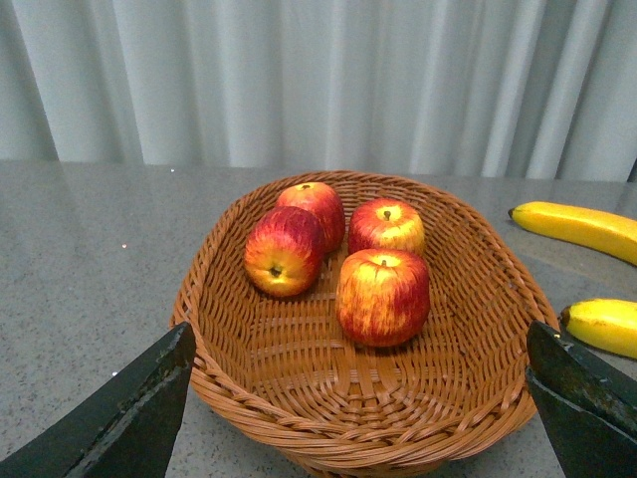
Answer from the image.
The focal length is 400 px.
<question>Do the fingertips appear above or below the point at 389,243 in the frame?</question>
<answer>Below</answer>
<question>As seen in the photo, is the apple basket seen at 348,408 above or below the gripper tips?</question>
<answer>Below</answer>
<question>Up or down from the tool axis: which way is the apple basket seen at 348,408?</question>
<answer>Down</answer>
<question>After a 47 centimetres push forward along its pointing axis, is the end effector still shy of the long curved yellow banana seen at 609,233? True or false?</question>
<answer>False</answer>
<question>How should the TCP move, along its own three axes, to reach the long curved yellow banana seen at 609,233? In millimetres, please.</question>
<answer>Right by 307 millimetres / down by 133 millimetres / forward by 297 millimetres</answer>
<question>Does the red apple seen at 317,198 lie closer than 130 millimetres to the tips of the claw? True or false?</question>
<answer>False</answer>
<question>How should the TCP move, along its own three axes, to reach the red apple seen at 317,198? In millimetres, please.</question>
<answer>Left by 10 millimetres / down by 77 millimetres / forward by 261 millimetres</answer>
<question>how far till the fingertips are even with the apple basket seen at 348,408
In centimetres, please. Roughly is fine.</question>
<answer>8 centimetres</answer>
